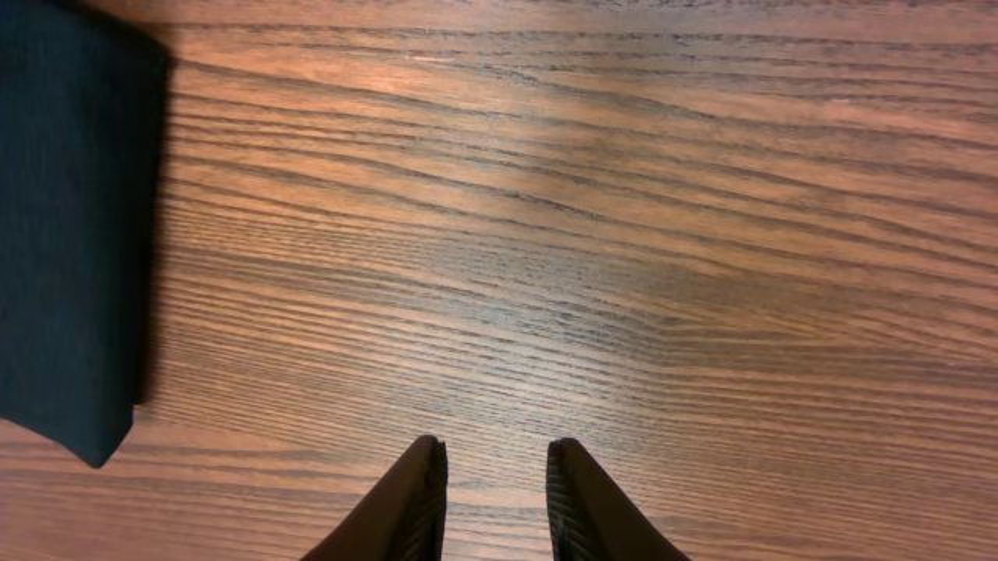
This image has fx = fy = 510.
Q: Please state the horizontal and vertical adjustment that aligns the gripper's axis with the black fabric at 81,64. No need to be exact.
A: 12 cm left; 7 cm up
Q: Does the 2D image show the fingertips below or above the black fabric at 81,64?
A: below
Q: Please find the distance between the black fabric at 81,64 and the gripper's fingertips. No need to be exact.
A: 17 cm
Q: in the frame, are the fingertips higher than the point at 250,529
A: yes
